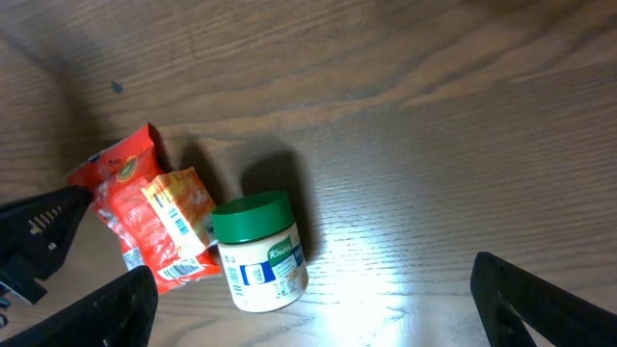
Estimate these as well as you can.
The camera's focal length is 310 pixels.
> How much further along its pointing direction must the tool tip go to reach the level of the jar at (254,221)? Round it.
12 cm.
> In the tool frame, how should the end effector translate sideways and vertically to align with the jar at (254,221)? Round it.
Left by 4 cm, then down by 6 cm.
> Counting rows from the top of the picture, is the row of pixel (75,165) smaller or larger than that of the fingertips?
Smaller.
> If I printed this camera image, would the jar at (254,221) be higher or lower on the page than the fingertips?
Higher.
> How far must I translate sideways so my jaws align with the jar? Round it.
Left by 4 cm.
